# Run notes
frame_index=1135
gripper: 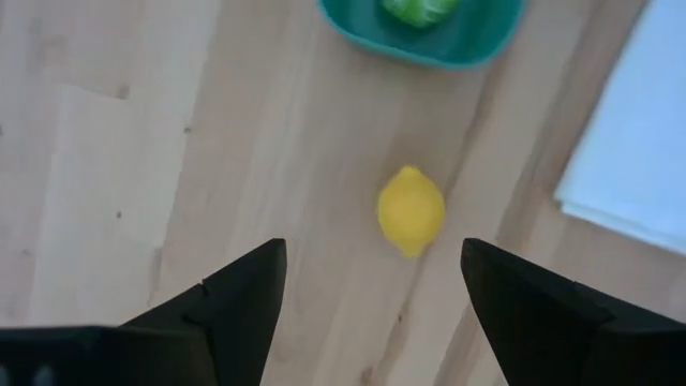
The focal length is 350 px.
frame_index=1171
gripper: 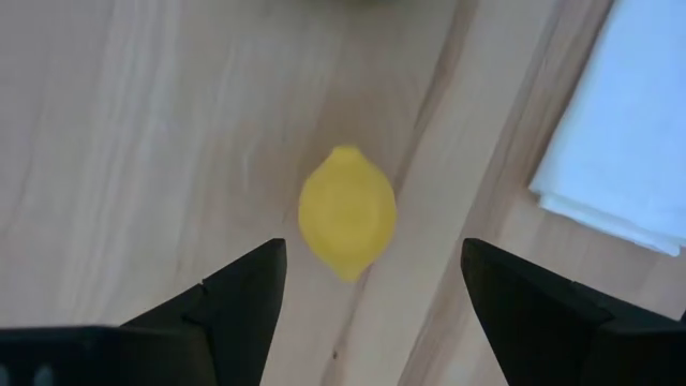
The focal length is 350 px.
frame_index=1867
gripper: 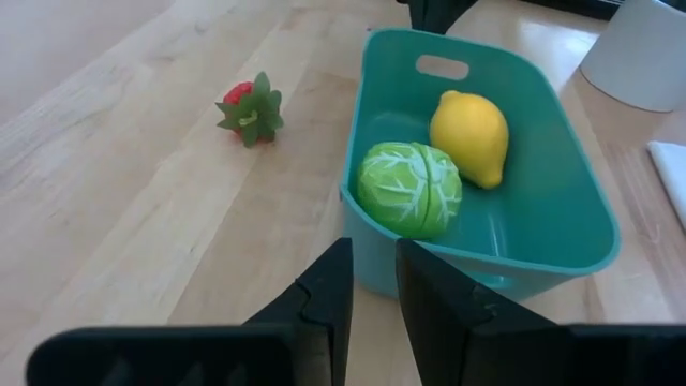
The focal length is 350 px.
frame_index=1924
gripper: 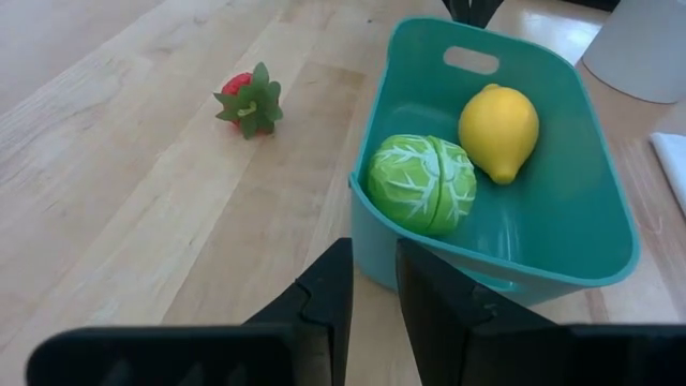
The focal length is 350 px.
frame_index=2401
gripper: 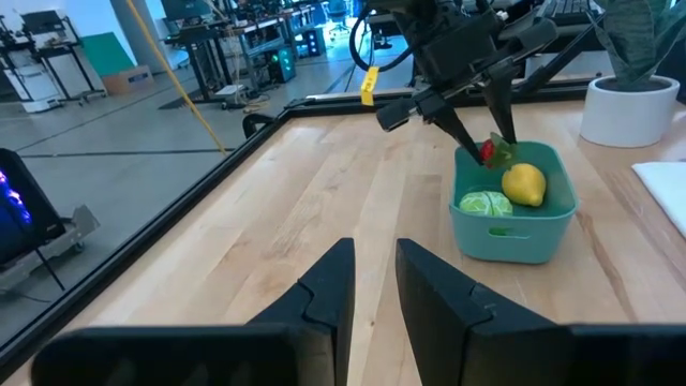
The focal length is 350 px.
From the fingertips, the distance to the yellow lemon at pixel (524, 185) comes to 31.7 centimetres.
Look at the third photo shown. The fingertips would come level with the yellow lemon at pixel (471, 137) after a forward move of 10.4 centimetres.
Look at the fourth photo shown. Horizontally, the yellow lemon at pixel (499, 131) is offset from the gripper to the right.
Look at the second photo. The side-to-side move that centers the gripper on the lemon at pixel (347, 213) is 1.0 centimetres to the left.
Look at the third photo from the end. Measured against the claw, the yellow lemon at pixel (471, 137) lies right.
